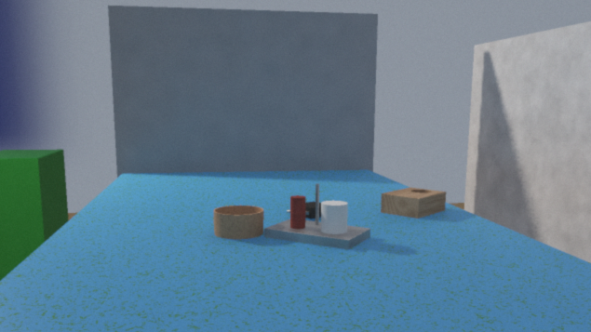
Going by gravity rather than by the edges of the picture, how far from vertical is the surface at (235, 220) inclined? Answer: Roughly 0°
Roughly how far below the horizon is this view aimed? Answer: Roughly 7°
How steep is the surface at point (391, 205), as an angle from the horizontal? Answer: Roughly 90°
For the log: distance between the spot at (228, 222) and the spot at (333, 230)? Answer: Roughly 12cm
